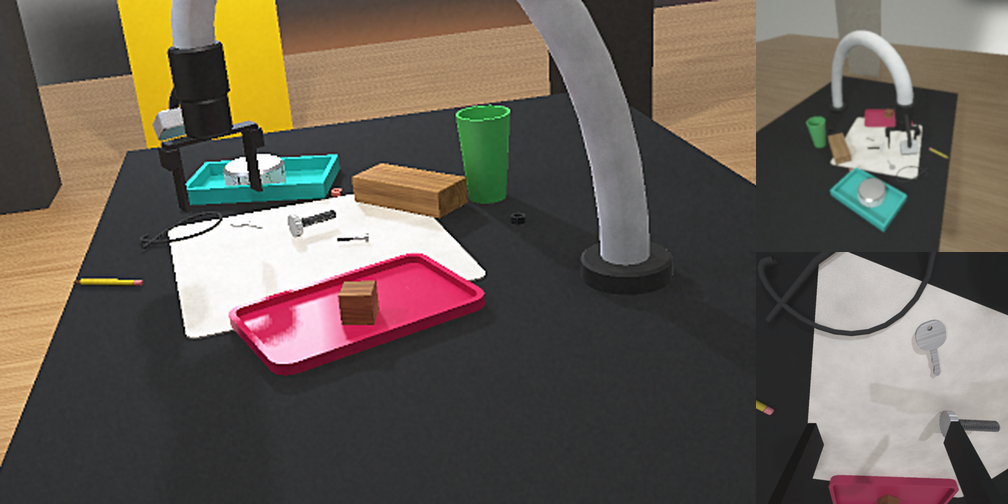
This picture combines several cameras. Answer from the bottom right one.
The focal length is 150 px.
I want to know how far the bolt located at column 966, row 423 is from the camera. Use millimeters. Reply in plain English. The estimated depth of the bolt located at column 966, row 423 from the camera is 161 millimeters.
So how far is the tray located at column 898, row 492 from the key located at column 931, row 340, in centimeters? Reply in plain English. The vector from the tray located at column 898, row 492 to the key located at column 931, row 340 has a length of 30.4 centimeters.
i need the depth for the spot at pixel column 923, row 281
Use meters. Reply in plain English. The estimated depth of the spot at pixel column 923, row 281 from the camera is 0.100 meters.
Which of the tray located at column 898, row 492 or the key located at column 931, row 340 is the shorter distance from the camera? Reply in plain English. Checking the tray located at column 898, row 492 against the key located at column 931, row 340, the one with less depth is the key.
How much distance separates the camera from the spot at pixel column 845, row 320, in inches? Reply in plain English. Measured from the camera, the spot at pixel column 845, row 320 is 4.6 inches away.
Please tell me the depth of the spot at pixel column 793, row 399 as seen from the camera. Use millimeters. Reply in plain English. From the lens, the spot at pixel column 793, row 399 is about 166 millimeters away.
